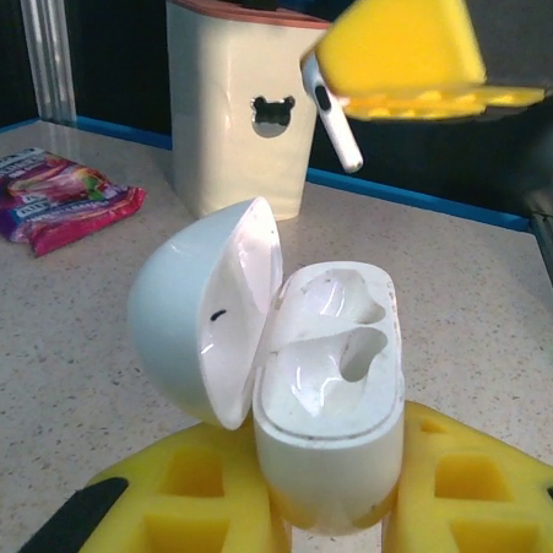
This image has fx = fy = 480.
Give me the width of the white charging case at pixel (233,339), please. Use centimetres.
4.4 cm.

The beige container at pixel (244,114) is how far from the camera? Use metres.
0.435 m.

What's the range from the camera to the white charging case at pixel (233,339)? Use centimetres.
6.8 cm.

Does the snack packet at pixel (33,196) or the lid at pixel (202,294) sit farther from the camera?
The snack packet.

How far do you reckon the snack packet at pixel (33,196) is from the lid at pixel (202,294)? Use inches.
17.4 in.

